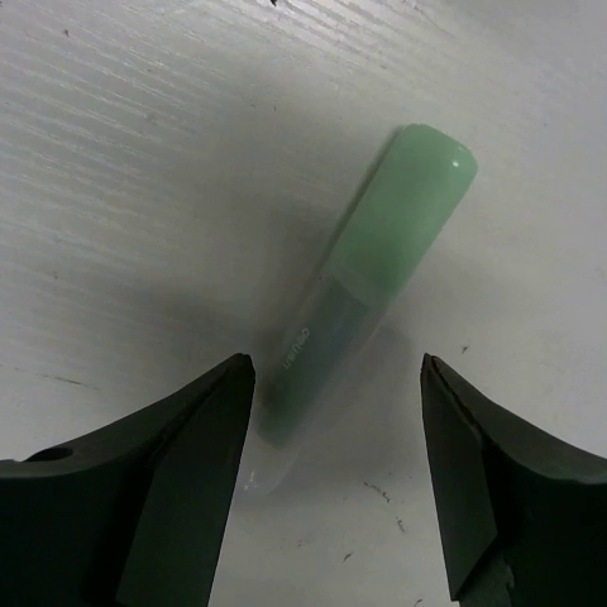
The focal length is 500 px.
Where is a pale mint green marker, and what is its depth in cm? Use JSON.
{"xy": [376, 278], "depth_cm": 14.9}
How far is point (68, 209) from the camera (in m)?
0.12
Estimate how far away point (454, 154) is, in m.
0.14
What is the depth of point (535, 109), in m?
0.14
